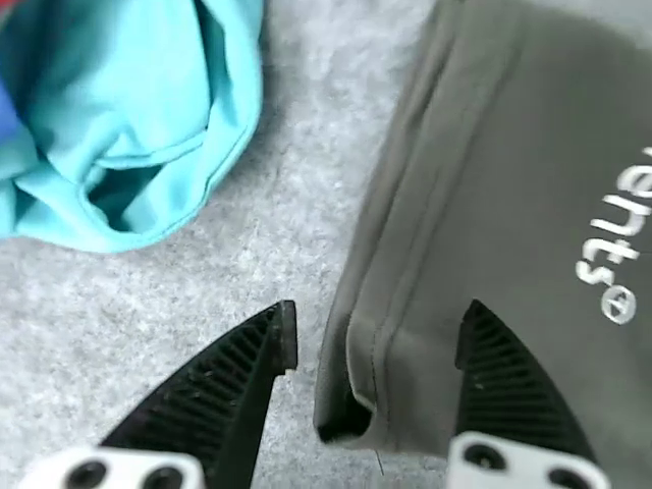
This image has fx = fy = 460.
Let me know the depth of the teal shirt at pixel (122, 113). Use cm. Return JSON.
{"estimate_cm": 12.4}

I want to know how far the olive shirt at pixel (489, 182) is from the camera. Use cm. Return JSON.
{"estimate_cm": 13.7}

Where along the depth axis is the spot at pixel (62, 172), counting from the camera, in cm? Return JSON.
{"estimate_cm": 12.5}

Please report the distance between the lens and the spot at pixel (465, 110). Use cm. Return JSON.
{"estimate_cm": 13.6}

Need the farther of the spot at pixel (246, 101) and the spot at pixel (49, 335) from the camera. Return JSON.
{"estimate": "spot at pixel (49, 335)"}

